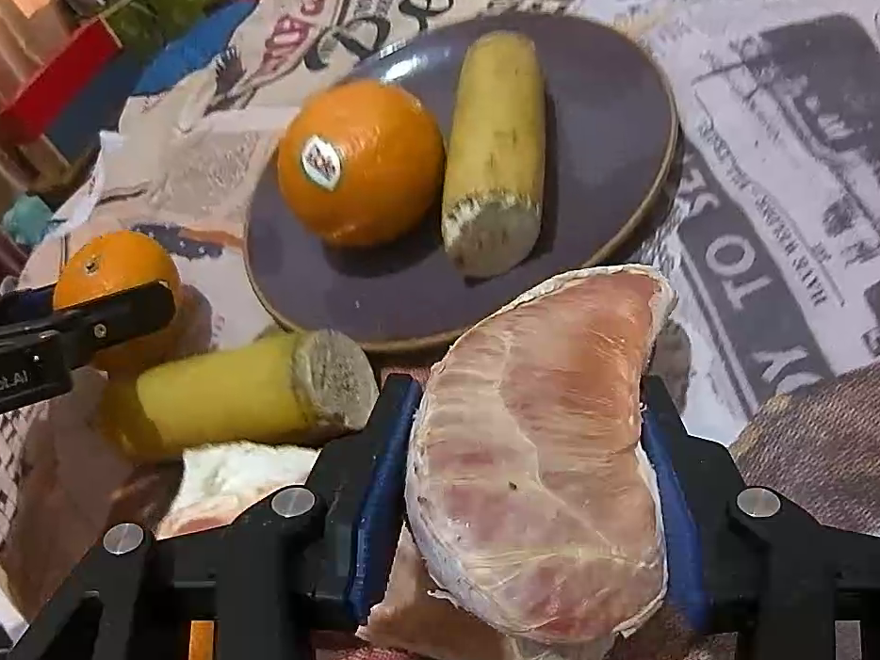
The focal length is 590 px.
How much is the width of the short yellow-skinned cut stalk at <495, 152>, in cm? About 3.6 centimeters, judging by the image.
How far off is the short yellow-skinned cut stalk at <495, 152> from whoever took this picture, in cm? Estimated at 19.8 centimeters.
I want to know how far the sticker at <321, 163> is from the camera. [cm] It's about 19.7 centimeters away.
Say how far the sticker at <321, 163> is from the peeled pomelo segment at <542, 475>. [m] Close to 0.145 meters.
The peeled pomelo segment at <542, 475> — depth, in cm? 9.4 centimeters from the camera.
